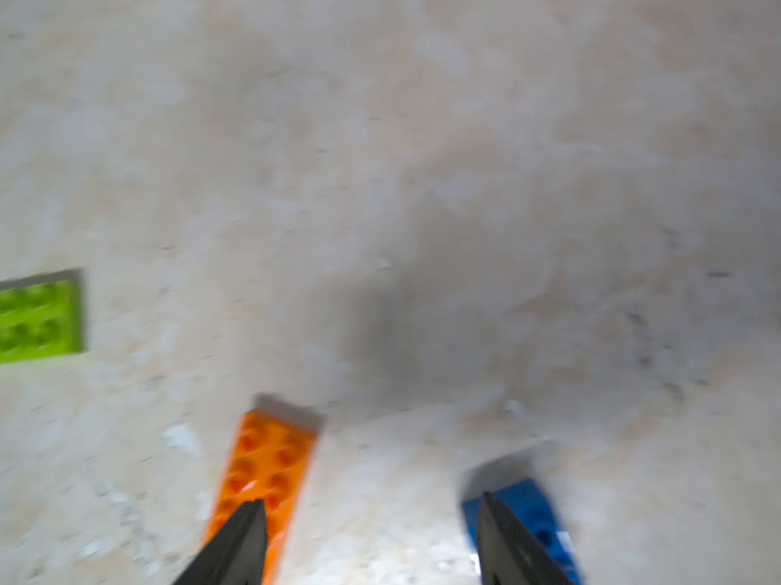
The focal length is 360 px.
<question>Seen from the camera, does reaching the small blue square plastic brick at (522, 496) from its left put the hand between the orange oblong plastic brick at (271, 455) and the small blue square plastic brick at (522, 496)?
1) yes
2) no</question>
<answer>1</answer>
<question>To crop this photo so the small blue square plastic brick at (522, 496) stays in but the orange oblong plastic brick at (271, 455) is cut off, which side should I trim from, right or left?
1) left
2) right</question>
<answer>1</answer>
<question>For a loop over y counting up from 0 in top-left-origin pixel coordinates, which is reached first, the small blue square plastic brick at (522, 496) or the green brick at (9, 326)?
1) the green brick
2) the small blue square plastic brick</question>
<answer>1</answer>
